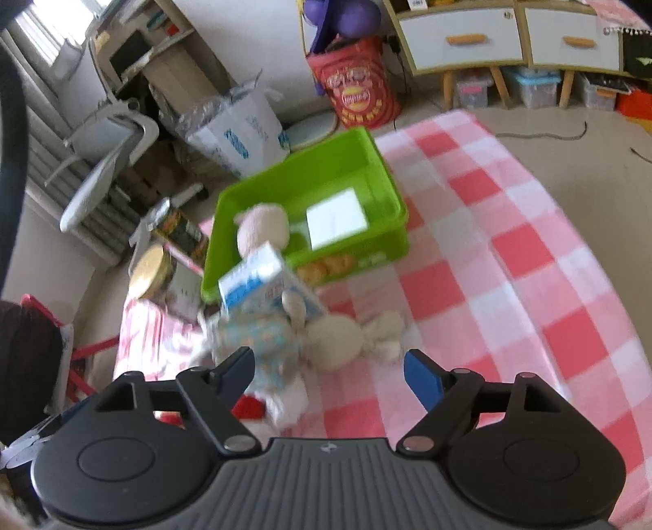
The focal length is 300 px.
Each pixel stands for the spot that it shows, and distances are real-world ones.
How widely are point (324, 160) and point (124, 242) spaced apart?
153.1cm

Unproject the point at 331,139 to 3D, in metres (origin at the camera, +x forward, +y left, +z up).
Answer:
(0.395, -0.005, 0.202)

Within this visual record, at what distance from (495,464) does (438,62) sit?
1.007 meters

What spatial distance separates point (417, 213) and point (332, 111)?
110.0 centimetres

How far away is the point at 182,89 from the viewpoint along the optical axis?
1009 mm

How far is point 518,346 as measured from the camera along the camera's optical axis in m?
0.223

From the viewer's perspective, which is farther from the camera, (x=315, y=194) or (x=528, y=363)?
(x=315, y=194)

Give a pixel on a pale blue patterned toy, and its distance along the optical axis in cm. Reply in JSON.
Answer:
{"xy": [261, 338], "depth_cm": 23.2}

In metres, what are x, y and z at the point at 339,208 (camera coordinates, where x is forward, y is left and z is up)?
(0.357, -0.013, 0.089)

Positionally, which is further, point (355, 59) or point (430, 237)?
point (355, 59)

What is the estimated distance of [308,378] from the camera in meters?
0.297

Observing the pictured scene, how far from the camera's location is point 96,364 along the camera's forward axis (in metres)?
1.108

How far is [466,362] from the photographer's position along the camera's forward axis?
23.9 cm

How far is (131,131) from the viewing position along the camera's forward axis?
2.948 ft

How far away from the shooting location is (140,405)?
6.5cm

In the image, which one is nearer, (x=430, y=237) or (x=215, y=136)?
(x=430, y=237)

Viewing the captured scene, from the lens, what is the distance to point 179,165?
1.632 m

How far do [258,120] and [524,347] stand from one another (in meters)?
1.134
